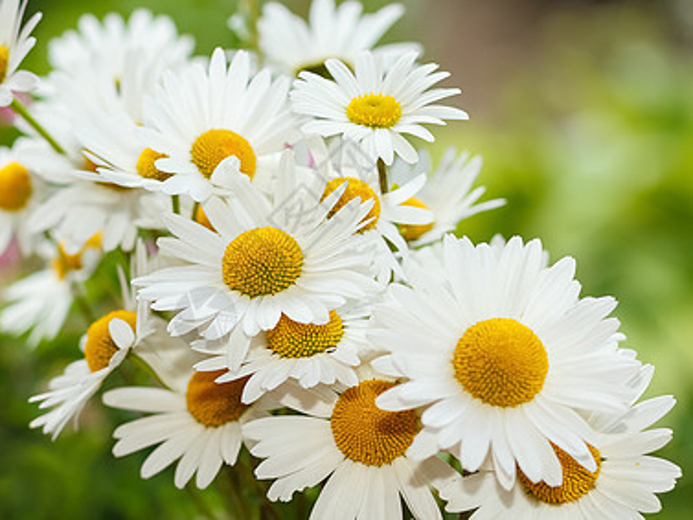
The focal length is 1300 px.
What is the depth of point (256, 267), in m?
0.304
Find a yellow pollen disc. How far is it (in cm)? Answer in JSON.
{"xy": [500, 362], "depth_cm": 28.5}
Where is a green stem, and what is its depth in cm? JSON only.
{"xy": [35, 125], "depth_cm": 34.4}
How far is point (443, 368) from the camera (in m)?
0.288
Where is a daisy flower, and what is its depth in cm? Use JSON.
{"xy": [500, 357], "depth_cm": 28.5}
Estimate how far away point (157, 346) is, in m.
0.337
